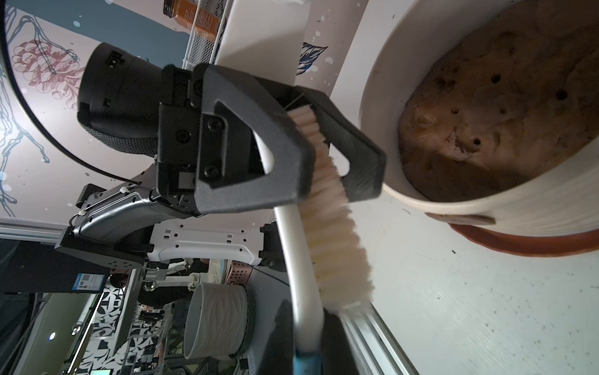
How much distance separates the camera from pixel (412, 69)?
267 millimetres.
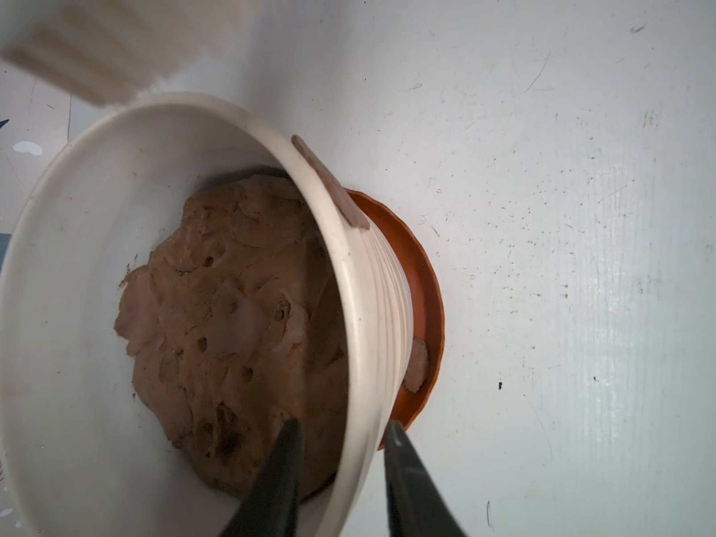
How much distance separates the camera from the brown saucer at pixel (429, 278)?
243 millimetres.
